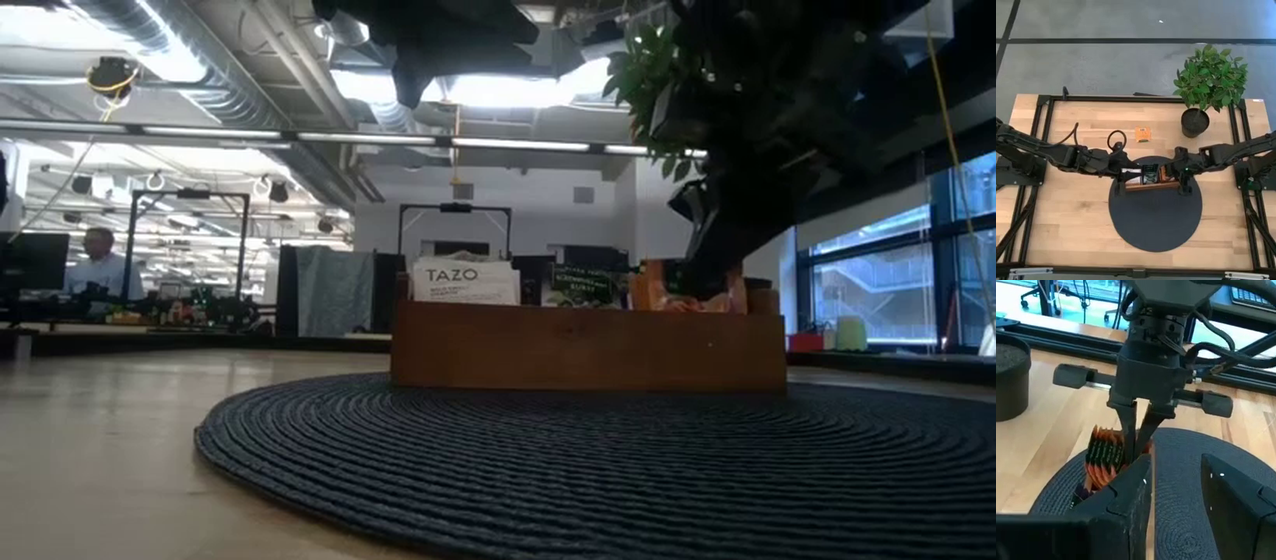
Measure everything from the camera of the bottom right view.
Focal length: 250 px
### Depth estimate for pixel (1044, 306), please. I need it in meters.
Approximately 1.984 meters.

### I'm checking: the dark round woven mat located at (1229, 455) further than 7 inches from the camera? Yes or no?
Yes.

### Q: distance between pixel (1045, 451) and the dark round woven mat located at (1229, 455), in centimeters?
28.7 centimeters or so.

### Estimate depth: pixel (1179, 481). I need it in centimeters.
35.9 centimeters, roughly.

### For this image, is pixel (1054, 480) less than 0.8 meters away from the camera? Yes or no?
Yes.

